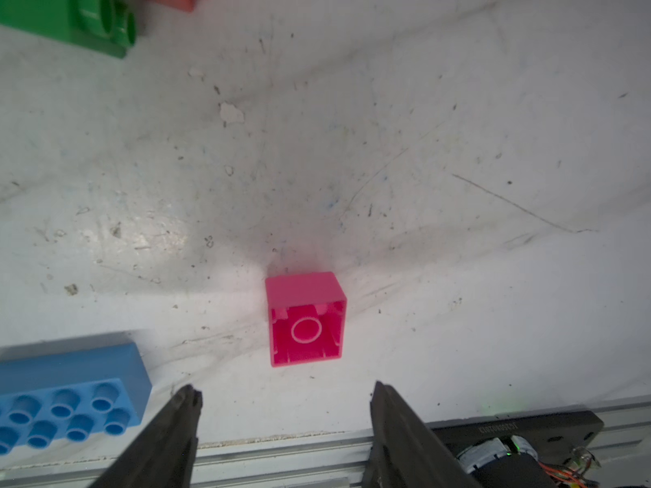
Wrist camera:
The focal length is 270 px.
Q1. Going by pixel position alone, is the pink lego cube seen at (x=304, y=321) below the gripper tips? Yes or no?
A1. No.

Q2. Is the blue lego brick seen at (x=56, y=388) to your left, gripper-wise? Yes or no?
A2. Yes.

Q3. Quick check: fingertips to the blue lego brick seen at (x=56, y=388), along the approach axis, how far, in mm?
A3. 14 mm.

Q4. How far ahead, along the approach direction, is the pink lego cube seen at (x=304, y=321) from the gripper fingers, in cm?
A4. 2.7 cm.

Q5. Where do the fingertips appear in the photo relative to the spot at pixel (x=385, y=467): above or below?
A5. Above.

